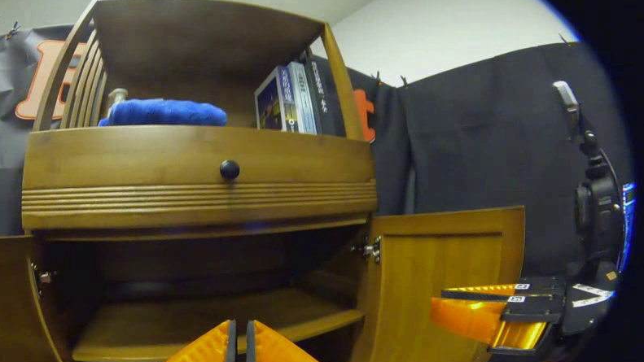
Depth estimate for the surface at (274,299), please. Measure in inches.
The camera is separated from the surface at (274,299) by 21.4 in.

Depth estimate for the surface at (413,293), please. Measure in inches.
The camera is separated from the surface at (413,293) by 14.2 in.

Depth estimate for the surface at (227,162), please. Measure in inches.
The camera is separated from the surface at (227,162) by 12.1 in.

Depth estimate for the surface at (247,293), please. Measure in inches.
The camera is separated from the surface at (247,293) by 23.2 in.

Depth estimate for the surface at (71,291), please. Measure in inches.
The camera is separated from the surface at (71,291) by 9.6 in.

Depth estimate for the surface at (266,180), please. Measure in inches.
The camera is separated from the surface at (266,180) by 13.6 in.

